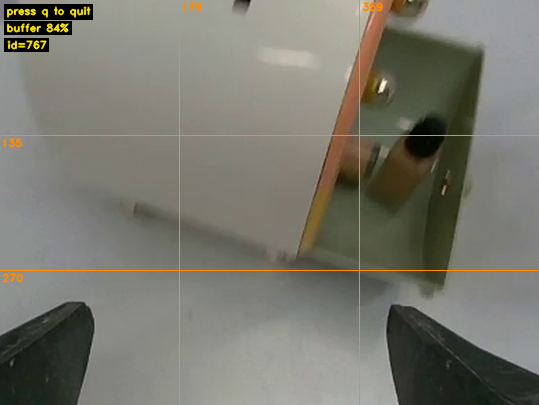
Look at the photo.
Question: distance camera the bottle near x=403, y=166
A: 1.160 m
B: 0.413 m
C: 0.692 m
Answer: B

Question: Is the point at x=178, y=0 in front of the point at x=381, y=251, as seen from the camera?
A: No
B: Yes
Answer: B

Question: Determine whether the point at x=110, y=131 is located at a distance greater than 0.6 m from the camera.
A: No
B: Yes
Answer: A

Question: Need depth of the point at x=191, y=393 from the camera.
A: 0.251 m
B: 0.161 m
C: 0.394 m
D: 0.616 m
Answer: C

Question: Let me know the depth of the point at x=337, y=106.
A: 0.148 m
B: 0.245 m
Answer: B

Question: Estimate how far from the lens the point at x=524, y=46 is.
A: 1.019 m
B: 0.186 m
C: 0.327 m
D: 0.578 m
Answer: D

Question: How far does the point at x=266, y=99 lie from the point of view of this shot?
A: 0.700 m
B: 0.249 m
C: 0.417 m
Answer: B

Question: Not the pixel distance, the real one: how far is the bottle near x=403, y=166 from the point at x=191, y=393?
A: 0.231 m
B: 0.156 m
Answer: A

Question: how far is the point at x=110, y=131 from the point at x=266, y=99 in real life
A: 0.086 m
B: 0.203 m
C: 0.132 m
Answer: A

